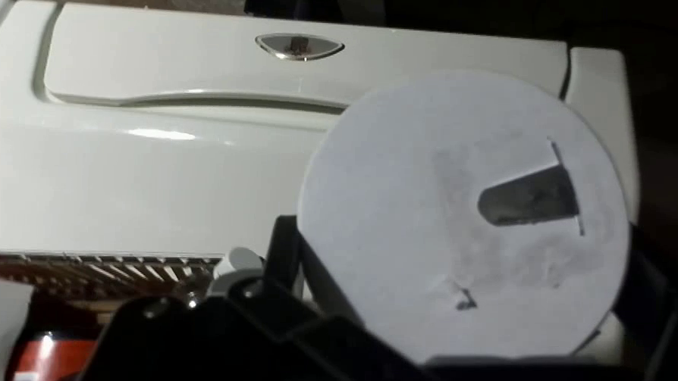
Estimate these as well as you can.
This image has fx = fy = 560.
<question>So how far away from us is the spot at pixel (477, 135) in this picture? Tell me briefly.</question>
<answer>About 15.0 cm.</answer>
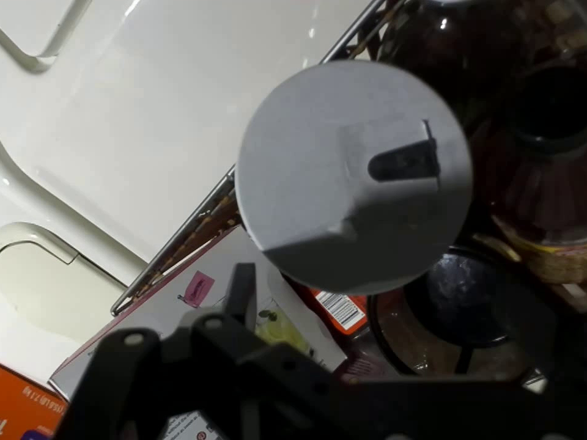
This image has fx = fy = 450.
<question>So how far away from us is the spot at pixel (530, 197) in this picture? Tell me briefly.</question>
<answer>About 19.1 cm.</answer>
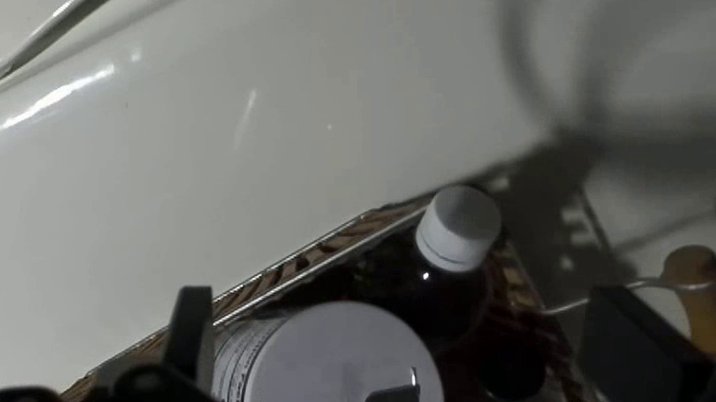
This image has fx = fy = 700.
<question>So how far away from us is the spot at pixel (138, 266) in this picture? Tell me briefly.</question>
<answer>About 41.9 cm.</answer>
